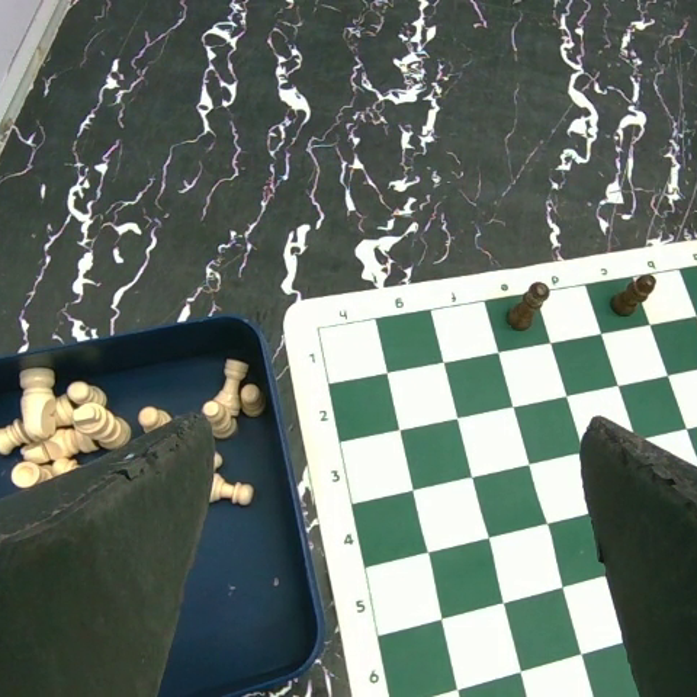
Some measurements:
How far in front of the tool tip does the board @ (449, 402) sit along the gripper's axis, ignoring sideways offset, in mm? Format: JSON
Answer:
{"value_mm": 146}
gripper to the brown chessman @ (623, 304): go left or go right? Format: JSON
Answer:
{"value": "right"}
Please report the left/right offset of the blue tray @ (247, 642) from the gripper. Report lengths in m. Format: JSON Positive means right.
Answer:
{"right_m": -0.082}
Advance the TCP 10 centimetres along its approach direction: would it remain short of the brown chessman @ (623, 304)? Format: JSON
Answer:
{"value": true}
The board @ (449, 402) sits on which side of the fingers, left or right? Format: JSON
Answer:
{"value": "right"}
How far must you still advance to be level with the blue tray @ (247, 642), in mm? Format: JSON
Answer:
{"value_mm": 14}
